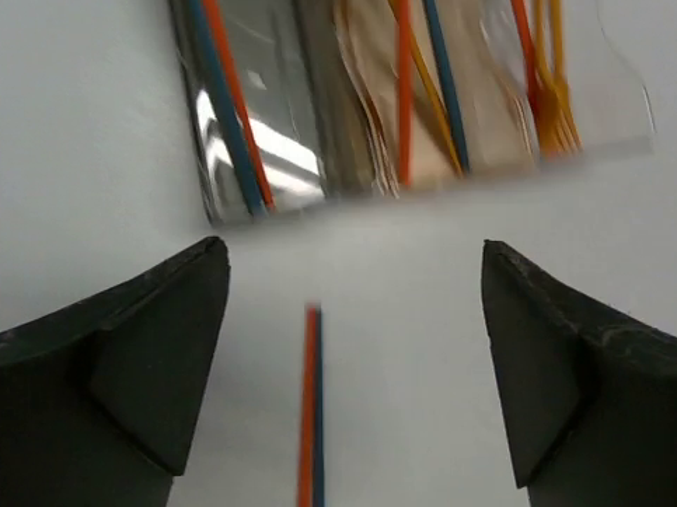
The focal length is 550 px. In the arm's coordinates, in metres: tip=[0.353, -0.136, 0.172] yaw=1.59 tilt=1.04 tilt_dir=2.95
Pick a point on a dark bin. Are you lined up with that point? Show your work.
Dark bin: at (250, 59)
Where the gripper would land, going straight down: (268, 254)
Error right in the image ~ -0.013 m
Error up in the image ~ 0.109 m
Image right, in the arm's axes = (cos(yaw), sin(yaw)) = (cos(1.59), sin(1.59)) = (-0.019, 1.000)
Image up, in the arm's axes = (-sin(yaw), cos(yaw)) = (-1.000, -0.019)
Move = error right * image right + error up * image up = -0.013 * (-0.019, 1.000) + 0.109 * (-1.000, -0.019) = (-0.109, -0.015) m
New position = tip + move = (0.353, -0.136) + (-0.109, -0.015) = (0.244, -0.151) m
Distance to move = sqrt((-0.109)**2 + (-0.015)**2) = 0.110 m
Lined up (within 0.02 m)? 0.110 >= 0.02, so no
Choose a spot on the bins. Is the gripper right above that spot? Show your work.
Bins: at (334, 115)
Where the gripper would land, going straight down: (268, 254)
Error right in the image ~ 0.030 m
Error up in the image ~ 0.075 m
Image right, in the arm's axes = (cos(yaw), sin(yaw)) = (cos(1.59), sin(1.59)) = (-0.019, 1.000)
Image up, in the arm's axes = (-sin(yaw), cos(yaw)) = (-1.000, -0.019)
Move = error right * image right + error up * image up = 0.030 * (-0.019, 1.000) + 0.075 * (-1.000, -0.019) = (-0.076, 0.029) m
New position = tip + move = (0.353, -0.136) + (-0.076, 0.029) = (0.277, -0.107) m
Distance to move = sqrt((-0.076)**2 + 0.029**2) = 0.081 m
Lined up (within 0.02 m)? 0.081 >= 0.02, so no
